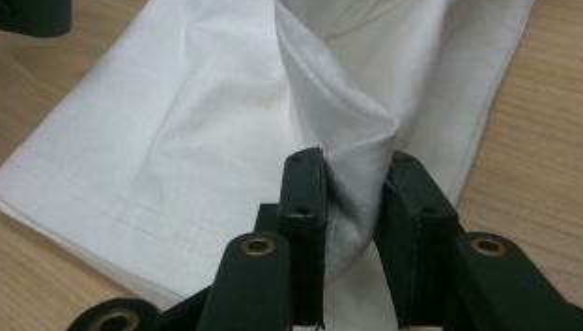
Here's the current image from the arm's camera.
From this vantage point, how far off is the spot at (260,236), in cm?
=> 7.2cm
I'd like to know which is nearer the camera: the spot at (191,96) or the spot at (359,219).
=> The spot at (359,219)
If I'm looking through this camera, how far away is the spot at (311,202), in cm?
=> 7.8cm
At what distance from the camera does the spot at (15,51) appear, in cm?
=> 23.2cm
Work out how far the spot at (159,253) is from the spot at (191,96). Measure in cm.
=> 6.5cm
From where this photo was taken, how far away is the spot at (159,253), in cm?
=> 14.7cm
